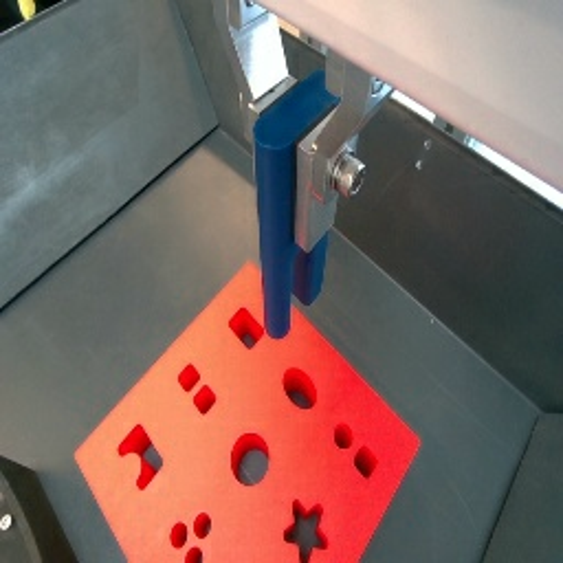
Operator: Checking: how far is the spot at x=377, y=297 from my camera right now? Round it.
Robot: About 44 cm
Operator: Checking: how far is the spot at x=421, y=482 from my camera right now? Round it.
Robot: About 35 cm
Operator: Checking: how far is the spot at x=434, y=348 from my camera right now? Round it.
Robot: About 41 cm
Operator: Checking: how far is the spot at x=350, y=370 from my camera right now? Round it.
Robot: About 35 cm
